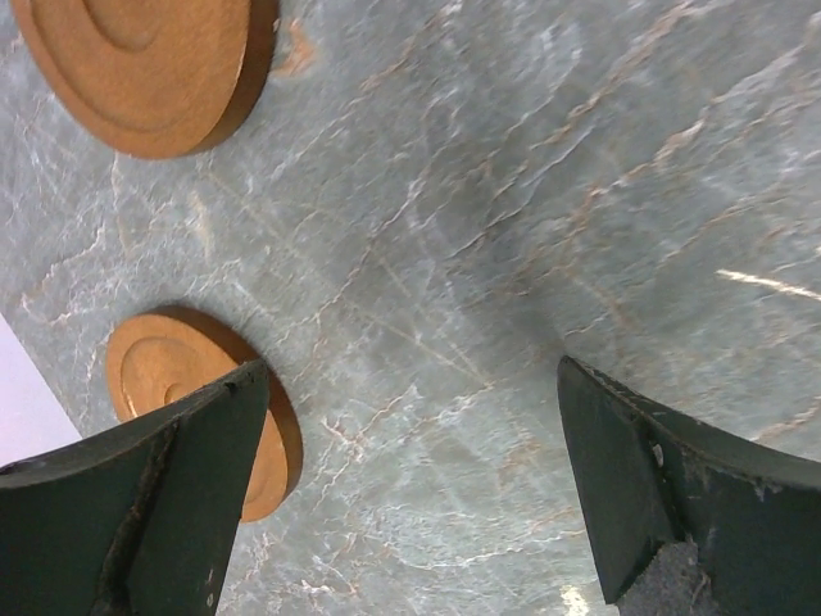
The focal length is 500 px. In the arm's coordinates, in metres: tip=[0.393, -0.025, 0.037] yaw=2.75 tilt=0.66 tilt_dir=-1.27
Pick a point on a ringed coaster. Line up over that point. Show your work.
Ringed coaster: at (160, 76)
Where the gripper would land: (441, 346)
Gap right in the picture ≈ -0.093 m
Gap up in the picture ≈ 0.085 m
Picture right, in the arm's axes = (cos(yaw), sin(yaw)) = (cos(2.75), sin(2.75)) = (-0.924, 0.382)
Picture up, in the arm's axes = (-sin(yaw), cos(yaw)) = (-0.382, -0.924)
Move = gap right × picture right + gap up × picture up = -0.093 × (-0.924, 0.382) + 0.085 × (-0.382, -0.924) = (0.053, -0.114) m
Goal = tip + move = (0.393, -0.025) + (0.053, -0.114) = (0.446, -0.139) m
Distance to move = √(0.053² + (-0.114)²) = 0.126 m
Lined up to begin with (within 0.02 m)? 0.126 ≥ 0.02, so no
